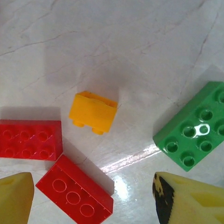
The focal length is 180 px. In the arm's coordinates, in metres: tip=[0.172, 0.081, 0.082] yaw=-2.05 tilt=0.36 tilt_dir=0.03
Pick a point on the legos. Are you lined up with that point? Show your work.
Legos: at (24, 139)
Spot straight below the gripper: (106, 139)
Error right in the picture ≈ -0.067 m
Error up in the picture ≈ 0.003 m
Picture right, in the arm's axes = (cos(yaw), sin(yaw)) = (cos(-2.05), sin(-2.05)) = (-0.461, -0.887)
Picture up, in the arm's axes = (-sin(yaw), cos(yaw)) = (0.887, -0.461)
Move = error right × picture right + error up × picture up = -0.067 × (-0.461, -0.887) + 0.003 × (0.887, -0.461) = (0.034, 0.058) m
New position = tip + move = (0.172, 0.081) + (0.034, 0.058) = (0.206, 0.139) m
Length of the move = √(0.034² + 0.058²) = 0.067 m
Lined up (within 0.02 m)? 0.067 ≥ 0.02, so no
